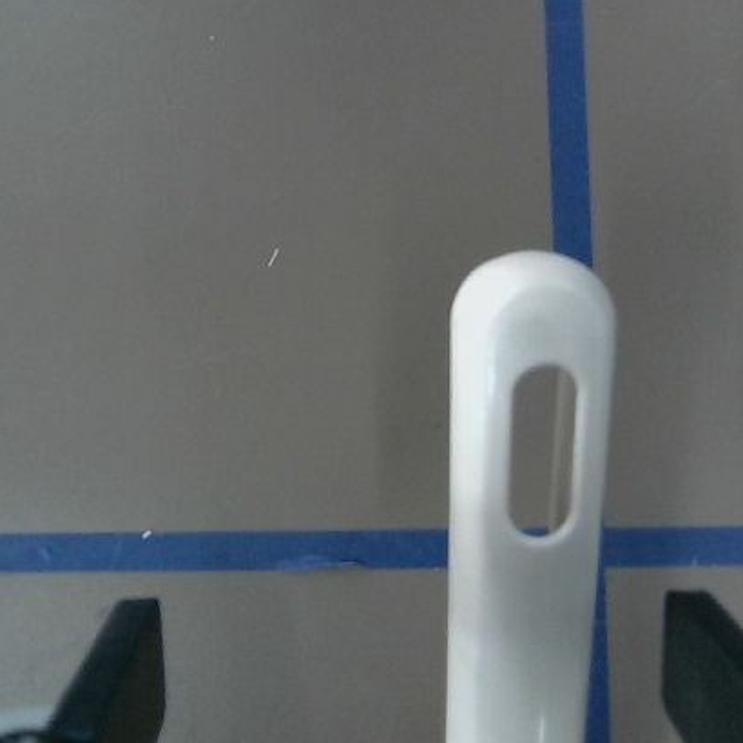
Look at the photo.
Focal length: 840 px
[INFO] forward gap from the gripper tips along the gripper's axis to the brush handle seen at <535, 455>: 0.052 metres
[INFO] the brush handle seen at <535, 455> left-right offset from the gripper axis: right by 0.035 metres
